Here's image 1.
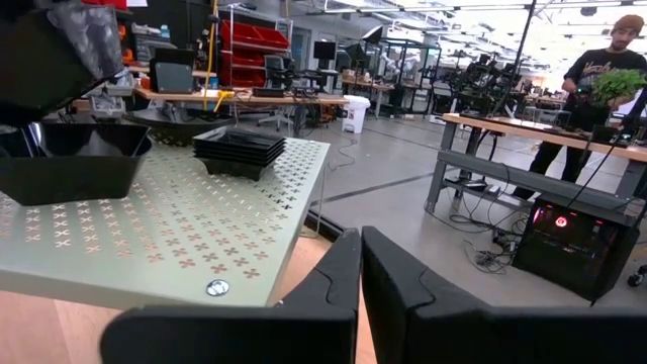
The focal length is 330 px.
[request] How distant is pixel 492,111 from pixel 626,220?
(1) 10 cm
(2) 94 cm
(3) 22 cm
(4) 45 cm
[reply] 2
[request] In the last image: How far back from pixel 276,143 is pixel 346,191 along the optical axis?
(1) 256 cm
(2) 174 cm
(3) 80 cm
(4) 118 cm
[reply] 1
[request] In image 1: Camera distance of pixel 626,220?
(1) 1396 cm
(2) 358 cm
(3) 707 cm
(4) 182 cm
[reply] 4
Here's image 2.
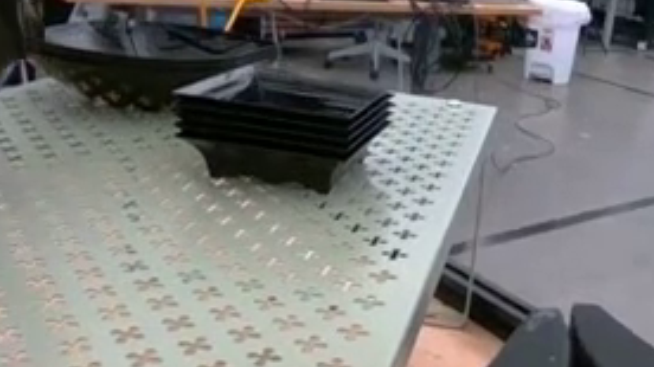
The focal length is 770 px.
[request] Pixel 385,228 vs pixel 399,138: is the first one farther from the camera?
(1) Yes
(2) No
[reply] 2
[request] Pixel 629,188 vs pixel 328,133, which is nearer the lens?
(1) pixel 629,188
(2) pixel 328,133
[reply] 2
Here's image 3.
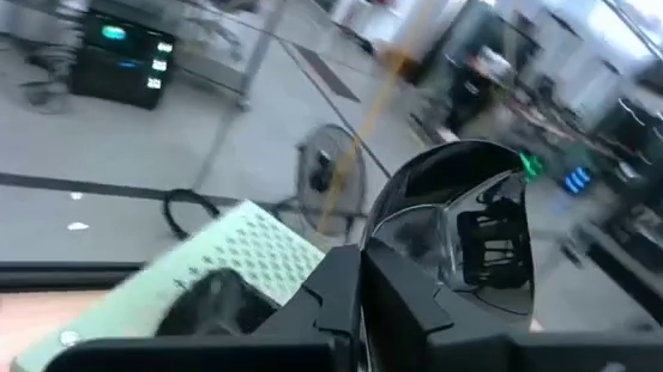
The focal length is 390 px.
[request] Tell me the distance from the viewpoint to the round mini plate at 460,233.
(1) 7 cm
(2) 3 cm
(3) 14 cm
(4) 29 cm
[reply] 3
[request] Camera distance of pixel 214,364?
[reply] 4 cm.
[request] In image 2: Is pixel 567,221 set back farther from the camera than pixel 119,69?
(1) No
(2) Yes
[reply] 2
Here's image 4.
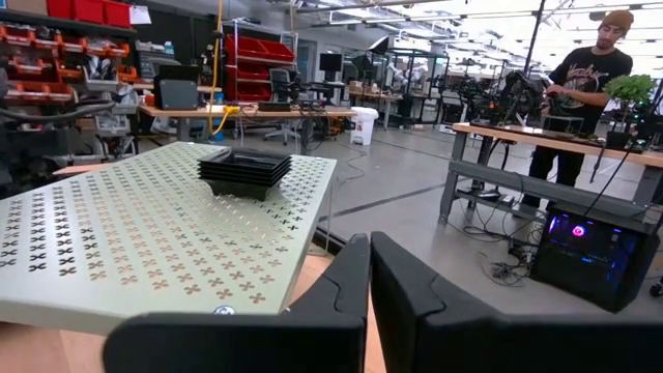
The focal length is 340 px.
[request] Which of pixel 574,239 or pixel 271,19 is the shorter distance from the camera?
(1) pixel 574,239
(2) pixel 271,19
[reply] 1
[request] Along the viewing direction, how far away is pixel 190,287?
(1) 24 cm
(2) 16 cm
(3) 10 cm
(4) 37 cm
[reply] 2
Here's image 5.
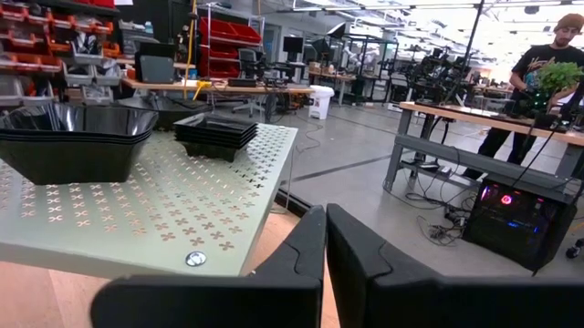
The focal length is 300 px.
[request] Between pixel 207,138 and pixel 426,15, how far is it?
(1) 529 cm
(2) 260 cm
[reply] 1
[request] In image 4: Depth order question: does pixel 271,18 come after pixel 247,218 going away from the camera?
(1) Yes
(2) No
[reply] 1
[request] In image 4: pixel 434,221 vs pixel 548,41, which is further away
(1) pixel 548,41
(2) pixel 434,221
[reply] 1
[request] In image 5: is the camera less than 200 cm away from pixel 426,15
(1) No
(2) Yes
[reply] 1
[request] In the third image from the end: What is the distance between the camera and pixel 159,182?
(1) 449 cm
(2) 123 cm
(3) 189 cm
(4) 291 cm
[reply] 3
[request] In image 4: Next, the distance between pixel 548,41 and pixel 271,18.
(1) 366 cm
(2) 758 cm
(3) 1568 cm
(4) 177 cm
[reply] 1
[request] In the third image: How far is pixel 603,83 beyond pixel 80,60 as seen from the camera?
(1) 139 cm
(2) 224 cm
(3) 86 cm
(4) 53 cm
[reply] 2
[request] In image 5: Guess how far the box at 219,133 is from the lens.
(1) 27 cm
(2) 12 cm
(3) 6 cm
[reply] 1
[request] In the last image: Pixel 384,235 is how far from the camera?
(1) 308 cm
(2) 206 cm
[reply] 2
